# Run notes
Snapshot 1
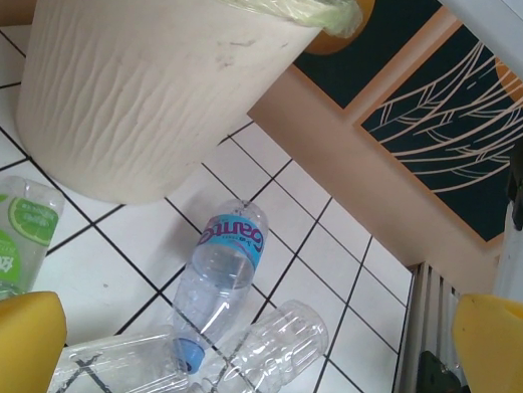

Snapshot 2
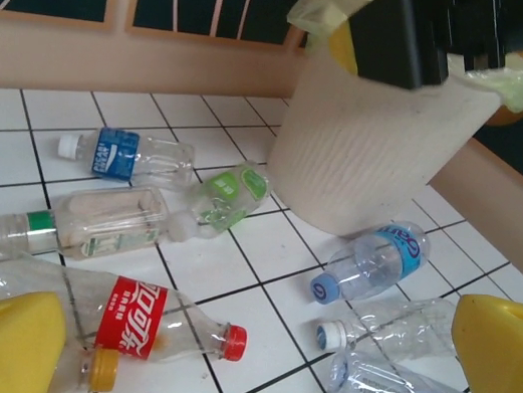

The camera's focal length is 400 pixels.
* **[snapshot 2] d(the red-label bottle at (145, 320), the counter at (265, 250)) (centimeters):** 21.4
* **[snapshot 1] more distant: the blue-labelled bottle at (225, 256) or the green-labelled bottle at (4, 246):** blue-labelled bottle
